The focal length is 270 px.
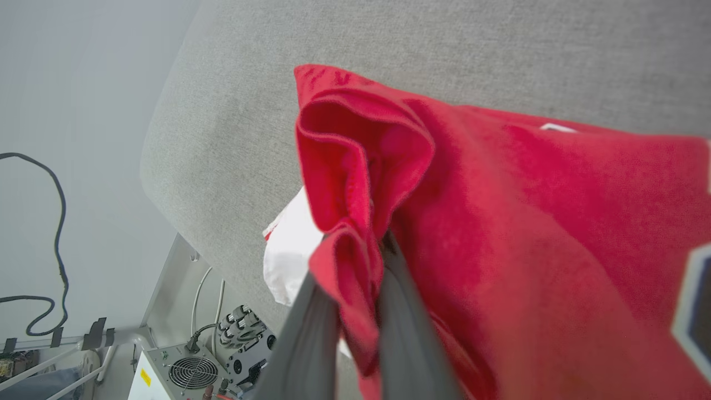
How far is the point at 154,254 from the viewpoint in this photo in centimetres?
89.3

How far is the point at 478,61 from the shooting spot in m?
0.160

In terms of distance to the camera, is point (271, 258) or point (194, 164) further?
point (194, 164)

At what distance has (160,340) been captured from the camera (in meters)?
0.960

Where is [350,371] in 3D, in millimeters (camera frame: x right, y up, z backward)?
(-2, -114, -177)

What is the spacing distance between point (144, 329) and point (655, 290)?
1.358 meters

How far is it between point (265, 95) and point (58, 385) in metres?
1.734

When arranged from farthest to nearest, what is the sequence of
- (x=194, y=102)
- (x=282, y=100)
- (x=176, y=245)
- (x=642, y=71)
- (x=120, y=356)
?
(x=120, y=356) → (x=176, y=245) → (x=194, y=102) → (x=282, y=100) → (x=642, y=71)

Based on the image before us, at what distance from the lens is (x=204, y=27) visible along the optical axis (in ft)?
1.360

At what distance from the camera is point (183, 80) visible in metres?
0.409

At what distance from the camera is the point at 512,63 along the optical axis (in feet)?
0.490

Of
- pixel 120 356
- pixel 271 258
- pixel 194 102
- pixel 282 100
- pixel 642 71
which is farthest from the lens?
pixel 120 356

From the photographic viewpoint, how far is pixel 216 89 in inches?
13.04

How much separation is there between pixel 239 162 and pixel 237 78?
10.6 centimetres

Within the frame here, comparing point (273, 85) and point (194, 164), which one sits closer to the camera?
point (273, 85)

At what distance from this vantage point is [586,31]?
5.23 inches

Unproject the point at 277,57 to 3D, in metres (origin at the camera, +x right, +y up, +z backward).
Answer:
(-0.077, 0.142, -0.274)

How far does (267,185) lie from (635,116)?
244 mm

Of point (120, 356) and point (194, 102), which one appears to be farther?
point (120, 356)

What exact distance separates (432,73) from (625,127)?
0.104 metres

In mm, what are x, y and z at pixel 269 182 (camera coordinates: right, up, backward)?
(-76, 14, -246)

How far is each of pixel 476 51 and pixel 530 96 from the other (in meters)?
0.045

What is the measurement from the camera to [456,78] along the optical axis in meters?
0.166
